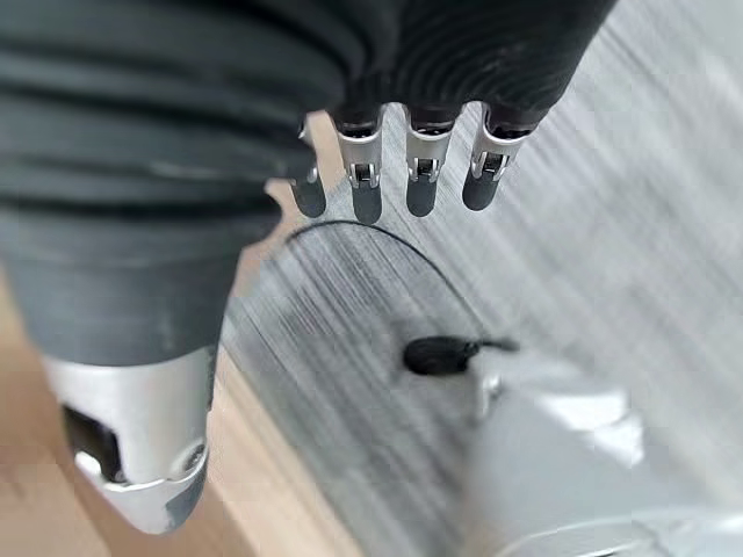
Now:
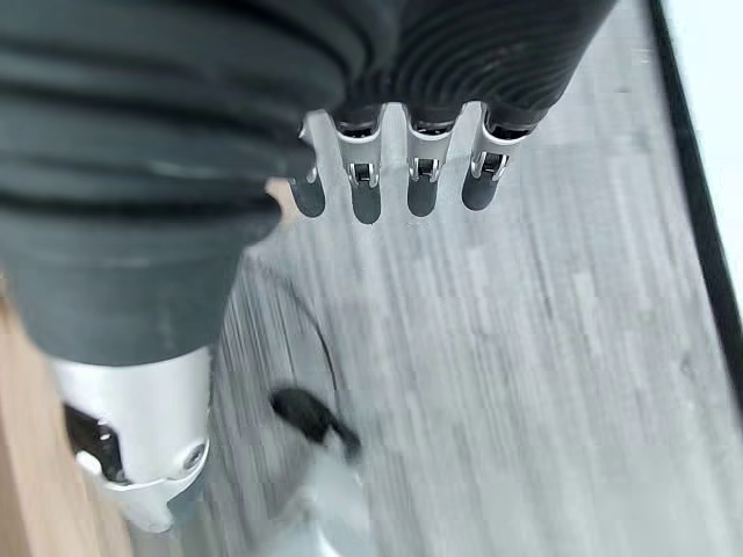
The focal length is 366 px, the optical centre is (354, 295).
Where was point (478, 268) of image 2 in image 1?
[572, 101]
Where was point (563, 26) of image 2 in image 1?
on the gripper
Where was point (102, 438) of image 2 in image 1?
on the gripper
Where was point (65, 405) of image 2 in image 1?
on the gripper
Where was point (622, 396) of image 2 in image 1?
out of view
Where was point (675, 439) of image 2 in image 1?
out of view
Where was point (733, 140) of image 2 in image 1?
out of view
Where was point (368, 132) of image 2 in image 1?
on the gripper
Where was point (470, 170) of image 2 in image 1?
on the gripper
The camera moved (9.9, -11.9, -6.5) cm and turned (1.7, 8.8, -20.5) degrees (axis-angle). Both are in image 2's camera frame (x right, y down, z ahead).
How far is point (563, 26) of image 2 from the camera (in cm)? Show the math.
Same point in image 1: it moves with the camera, so can't triangulate
Estimated depth: about 6.3 cm
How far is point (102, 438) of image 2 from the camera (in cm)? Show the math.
Same point in image 1: it moves with the camera, so can't triangulate
Estimated depth: about 6.0 cm
